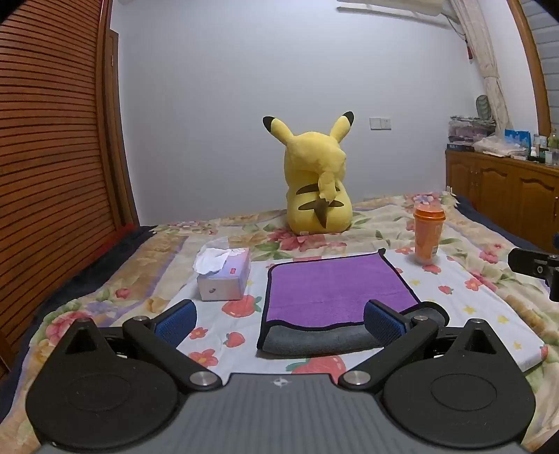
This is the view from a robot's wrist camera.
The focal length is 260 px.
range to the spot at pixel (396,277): 53.0 centimeters.
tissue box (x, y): (224,276)
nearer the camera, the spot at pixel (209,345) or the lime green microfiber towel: No lime green microfiber towel in view.
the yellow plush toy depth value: 85.5 centimeters.
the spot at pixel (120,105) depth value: 156.3 centimeters.
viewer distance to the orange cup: 54.0 centimeters.
